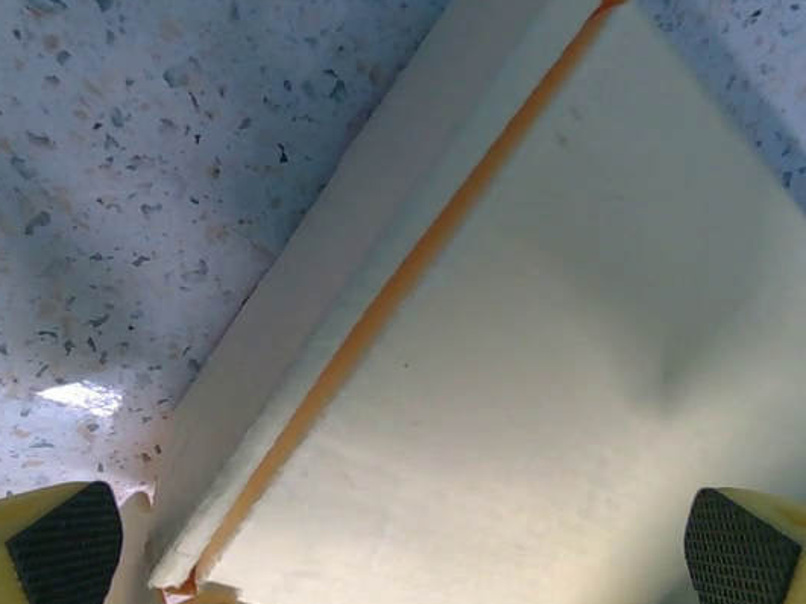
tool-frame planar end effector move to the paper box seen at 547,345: Right by 2.2 centimetres; up by 2.5 centimetres.
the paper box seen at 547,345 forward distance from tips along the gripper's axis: 1.1 centimetres.
